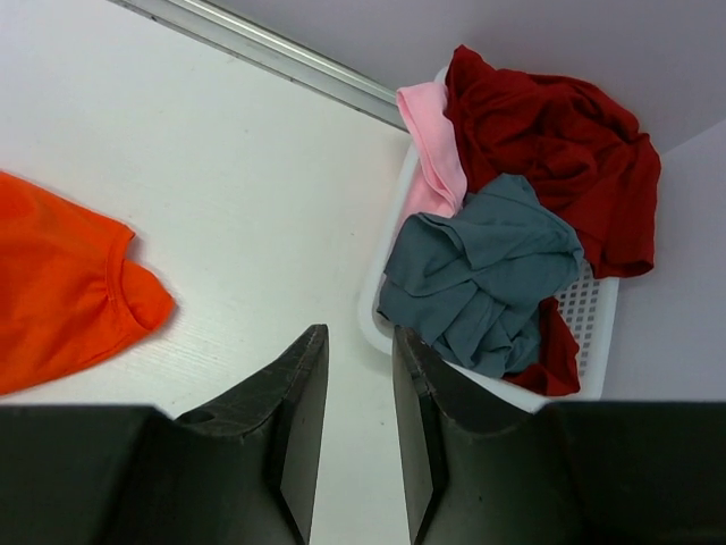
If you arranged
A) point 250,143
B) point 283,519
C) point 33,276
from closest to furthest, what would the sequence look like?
1. point 283,519
2. point 33,276
3. point 250,143

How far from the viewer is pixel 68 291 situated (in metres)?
0.407

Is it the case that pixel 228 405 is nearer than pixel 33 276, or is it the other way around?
pixel 228 405

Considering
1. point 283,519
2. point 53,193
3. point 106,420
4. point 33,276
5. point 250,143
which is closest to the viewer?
point 106,420

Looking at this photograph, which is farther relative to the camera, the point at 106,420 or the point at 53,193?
the point at 53,193

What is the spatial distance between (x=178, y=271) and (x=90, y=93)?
0.771 feet

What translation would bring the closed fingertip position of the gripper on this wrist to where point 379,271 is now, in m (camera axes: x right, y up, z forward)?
(0.019, 0.020, 0.274)

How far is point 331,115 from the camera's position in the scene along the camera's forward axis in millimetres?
577

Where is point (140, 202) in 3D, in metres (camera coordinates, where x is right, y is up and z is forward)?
(-0.240, 0.074, 0.487)

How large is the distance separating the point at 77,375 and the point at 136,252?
133mm

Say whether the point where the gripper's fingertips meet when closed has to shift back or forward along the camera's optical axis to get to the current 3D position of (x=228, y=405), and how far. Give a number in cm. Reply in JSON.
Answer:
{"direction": "back", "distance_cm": 7.0}

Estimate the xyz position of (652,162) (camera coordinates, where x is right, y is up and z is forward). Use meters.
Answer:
(0.332, 0.122, 0.499)

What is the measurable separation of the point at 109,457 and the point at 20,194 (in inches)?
19.81

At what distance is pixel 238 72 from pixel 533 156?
38.1 centimetres

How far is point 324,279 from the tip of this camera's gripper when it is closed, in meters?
0.369

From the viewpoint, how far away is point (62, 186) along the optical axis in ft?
1.547

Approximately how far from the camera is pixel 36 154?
0.473 metres

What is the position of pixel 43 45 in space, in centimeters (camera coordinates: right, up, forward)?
(-36.2, 25.8, 50.8)

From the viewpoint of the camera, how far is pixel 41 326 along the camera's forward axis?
1.310 ft

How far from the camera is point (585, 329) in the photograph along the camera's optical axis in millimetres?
491

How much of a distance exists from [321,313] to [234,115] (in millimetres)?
265

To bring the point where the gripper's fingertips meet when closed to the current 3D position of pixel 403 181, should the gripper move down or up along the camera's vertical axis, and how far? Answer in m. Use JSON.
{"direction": "up", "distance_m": 0.112}

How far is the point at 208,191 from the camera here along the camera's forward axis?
1.672 feet

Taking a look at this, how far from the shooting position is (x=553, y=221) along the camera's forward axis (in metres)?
0.459

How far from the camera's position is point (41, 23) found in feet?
1.687

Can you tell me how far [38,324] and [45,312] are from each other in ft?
0.039

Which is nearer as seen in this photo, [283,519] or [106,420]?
[106,420]
